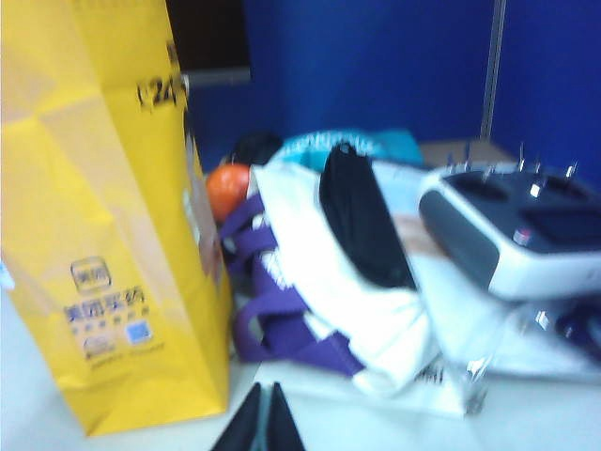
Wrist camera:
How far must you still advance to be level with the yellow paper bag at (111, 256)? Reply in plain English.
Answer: The forward distance from the fingertips along the tool axis to the yellow paper bag is 12.4cm.
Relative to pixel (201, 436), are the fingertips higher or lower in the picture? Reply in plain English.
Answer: In the picture, the fingertips appear higher than pixel (201, 436).
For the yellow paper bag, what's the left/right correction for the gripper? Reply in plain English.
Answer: I need to move sideways to line up with the yellow paper bag, and the move is 9.9cm left.
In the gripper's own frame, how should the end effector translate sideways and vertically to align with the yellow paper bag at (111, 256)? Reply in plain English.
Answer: The sideways and vertical offset from the gripper's axis to the yellow paper bag at (111, 256) is 9.9cm left and 5.4cm down.
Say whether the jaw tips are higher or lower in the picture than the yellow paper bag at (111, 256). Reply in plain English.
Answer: In the picture, the jaw tips appear lower than the yellow paper bag at (111, 256).
